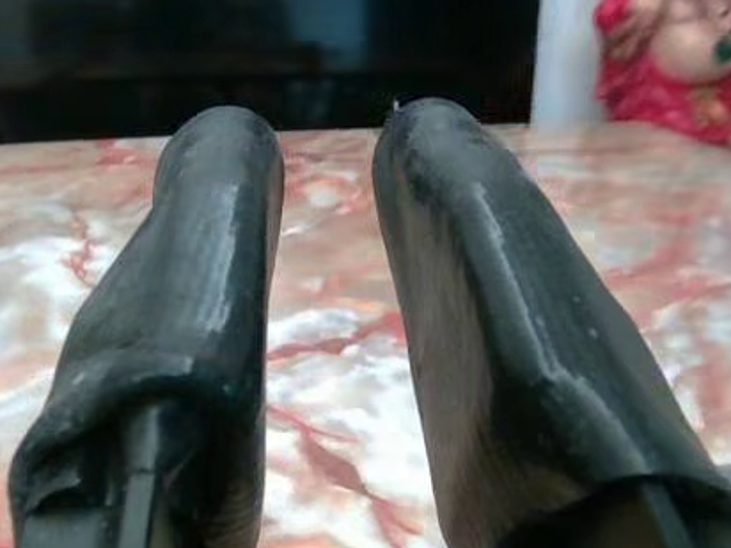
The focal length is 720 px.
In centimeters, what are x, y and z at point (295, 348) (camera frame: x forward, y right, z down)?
(40.4, -4.1, 4.2)

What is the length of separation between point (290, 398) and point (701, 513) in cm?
30.3

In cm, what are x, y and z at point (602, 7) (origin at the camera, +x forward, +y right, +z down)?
(119.5, 39.3, -44.6)

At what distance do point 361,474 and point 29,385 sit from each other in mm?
183

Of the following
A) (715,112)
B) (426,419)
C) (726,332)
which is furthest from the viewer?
(715,112)

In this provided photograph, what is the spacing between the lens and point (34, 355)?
0.390 m

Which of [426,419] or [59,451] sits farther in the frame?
[426,419]

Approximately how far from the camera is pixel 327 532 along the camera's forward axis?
280 millimetres

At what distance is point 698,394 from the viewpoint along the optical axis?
38.0 centimetres

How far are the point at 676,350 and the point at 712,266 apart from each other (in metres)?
0.141

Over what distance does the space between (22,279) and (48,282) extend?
23mm

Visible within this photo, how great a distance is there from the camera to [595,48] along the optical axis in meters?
1.343

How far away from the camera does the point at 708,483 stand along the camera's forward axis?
0.070 meters

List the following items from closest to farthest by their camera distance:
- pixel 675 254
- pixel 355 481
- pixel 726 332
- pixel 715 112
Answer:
pixel 355 481 < pixel 726 332 < pixel 675 254 < pixel 715 112

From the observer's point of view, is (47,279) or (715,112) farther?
(715,112)

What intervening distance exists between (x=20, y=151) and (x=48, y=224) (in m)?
0.281

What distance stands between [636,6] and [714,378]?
907 millimetres

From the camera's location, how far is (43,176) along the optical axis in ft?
2.363

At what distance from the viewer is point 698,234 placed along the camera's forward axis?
0.590 m

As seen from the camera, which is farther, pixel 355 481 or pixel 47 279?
pixel 47 279

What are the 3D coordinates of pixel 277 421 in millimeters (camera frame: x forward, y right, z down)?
(343, -43, 70)

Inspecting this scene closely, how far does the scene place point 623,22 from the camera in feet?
3.723

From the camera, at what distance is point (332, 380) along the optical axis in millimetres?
376
